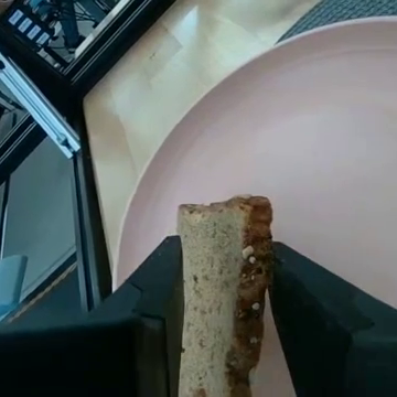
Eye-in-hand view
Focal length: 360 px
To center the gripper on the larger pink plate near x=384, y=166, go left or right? I'm going with right.
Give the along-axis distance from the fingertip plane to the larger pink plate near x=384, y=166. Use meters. 0.050m in the pointing direction.
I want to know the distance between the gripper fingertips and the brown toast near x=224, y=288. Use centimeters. roughly 1.5cm
